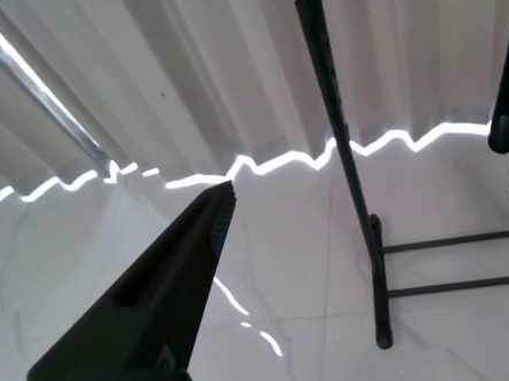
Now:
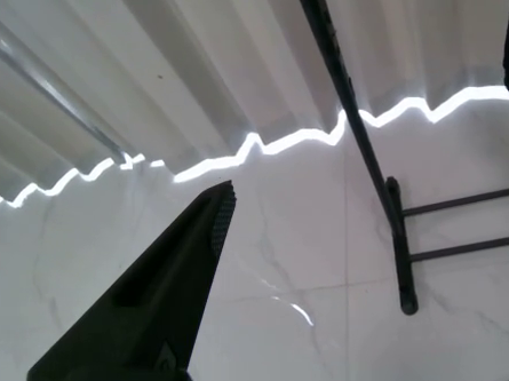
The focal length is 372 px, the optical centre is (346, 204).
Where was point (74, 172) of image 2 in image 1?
[56, 180]
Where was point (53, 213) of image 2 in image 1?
[27, 220]
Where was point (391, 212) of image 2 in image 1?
[373, 246]
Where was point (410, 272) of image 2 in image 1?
[386, 308]
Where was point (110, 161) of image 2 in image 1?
[94, 174]
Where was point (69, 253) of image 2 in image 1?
[39, 264]
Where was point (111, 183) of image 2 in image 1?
[92, 196]
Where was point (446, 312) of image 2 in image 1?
[419, 349]
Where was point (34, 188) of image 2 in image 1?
[11, 192]
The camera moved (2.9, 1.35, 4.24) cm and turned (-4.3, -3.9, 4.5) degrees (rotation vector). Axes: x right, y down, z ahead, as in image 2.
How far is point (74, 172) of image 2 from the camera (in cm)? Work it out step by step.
In image 1: (56, 180)
Lens distortion: too large to triangulate
Depth by eye ≈ 141.6 cm
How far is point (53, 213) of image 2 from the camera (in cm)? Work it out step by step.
In image 1: (27, 220)
Lens distortion: too large to triangulate
Depth by eye ≈ 136.3 cm
